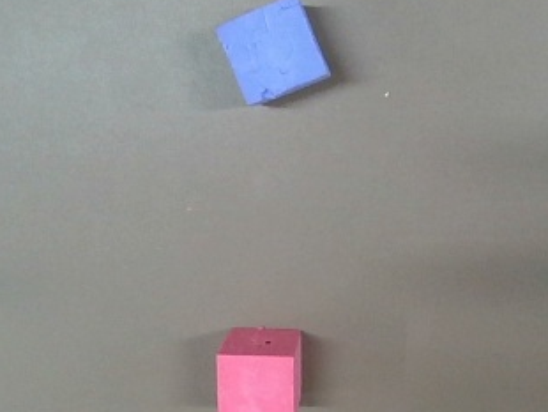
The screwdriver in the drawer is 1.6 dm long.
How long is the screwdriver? 1.6 dm
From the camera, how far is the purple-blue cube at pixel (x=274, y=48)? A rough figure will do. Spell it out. Four hundred eighty-four millimetres
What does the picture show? A blue cube and a pink cube sit apart on a plain grey surface, seen from above.
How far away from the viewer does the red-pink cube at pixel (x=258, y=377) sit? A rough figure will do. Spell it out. Five hundred twenty-three millimetres
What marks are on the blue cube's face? Small nicks and dents
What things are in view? A blue cube, a pink cube
